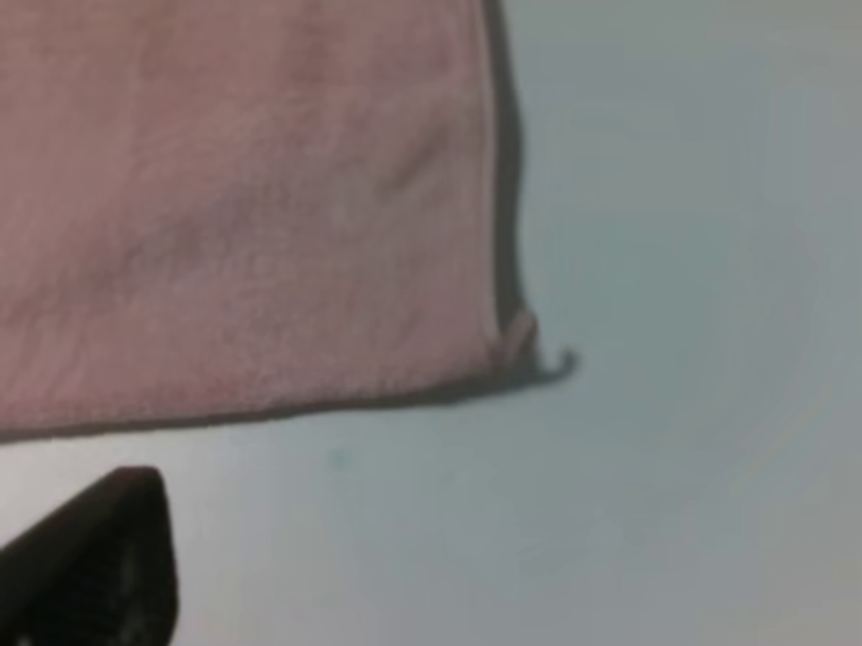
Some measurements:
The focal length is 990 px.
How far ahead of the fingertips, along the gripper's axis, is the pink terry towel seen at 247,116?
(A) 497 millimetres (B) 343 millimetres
B
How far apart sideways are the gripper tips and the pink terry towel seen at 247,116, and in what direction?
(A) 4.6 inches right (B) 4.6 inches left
B
